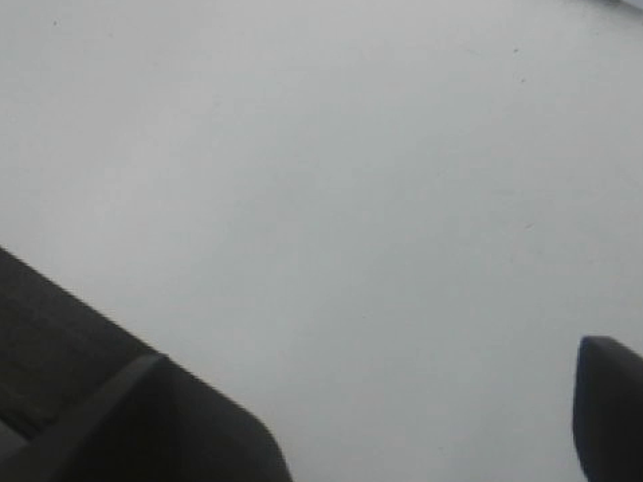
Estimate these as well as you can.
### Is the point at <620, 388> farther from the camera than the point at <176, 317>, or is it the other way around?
the point at <176, 317>

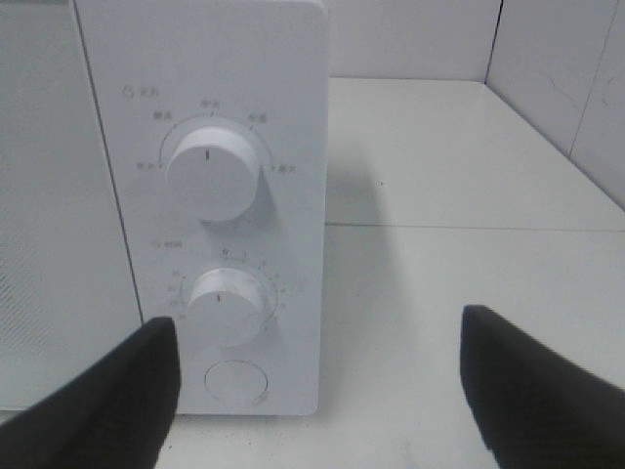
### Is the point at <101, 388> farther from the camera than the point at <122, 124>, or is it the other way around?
the point at <122, 124>

